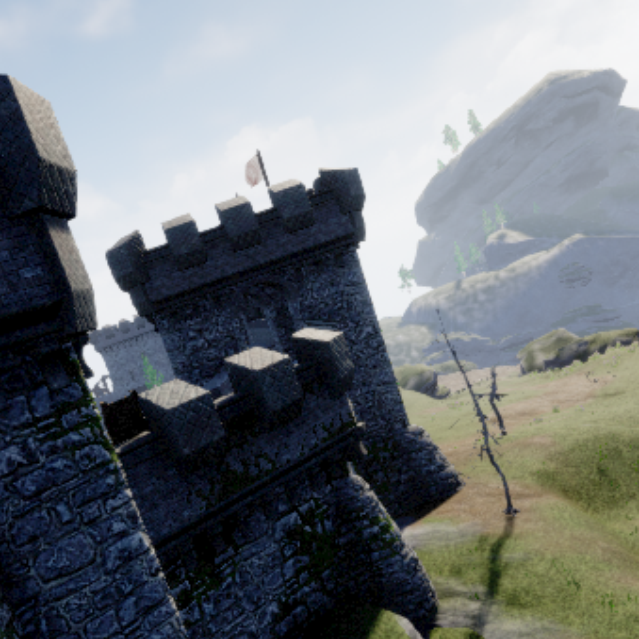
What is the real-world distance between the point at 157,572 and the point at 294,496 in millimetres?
8804

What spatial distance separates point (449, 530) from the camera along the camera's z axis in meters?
24.0

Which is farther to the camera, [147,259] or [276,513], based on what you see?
[147,259]

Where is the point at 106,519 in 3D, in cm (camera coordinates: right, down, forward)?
(-348, 325, 913)

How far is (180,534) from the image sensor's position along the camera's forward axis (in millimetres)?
14928

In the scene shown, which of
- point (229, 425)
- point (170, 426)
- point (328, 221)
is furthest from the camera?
point (328, 221)

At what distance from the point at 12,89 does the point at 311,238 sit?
20.0 metres

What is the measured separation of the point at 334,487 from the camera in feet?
63.7

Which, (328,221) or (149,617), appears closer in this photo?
(149,617)

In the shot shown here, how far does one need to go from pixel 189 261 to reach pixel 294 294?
16.7 feet

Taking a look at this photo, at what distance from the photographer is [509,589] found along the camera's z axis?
19562 mm

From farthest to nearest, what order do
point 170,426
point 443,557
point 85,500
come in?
point 443,557 > point 170,426 > point 85,500

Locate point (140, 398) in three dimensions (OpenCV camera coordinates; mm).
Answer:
(-4771, 2123, 15409)

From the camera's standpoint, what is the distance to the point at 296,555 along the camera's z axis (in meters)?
17.9

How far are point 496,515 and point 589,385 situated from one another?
31.4 metres

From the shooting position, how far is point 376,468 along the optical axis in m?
28.5

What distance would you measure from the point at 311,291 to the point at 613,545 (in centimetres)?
1585

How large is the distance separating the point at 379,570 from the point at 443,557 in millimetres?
4153

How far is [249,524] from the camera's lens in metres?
16.7

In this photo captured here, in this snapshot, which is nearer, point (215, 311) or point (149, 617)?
point (149, 617)

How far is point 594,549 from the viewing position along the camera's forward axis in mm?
21185

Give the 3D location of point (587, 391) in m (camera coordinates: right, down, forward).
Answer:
(21.12, 6.13, 50.67)

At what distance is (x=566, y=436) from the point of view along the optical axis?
31.0 m
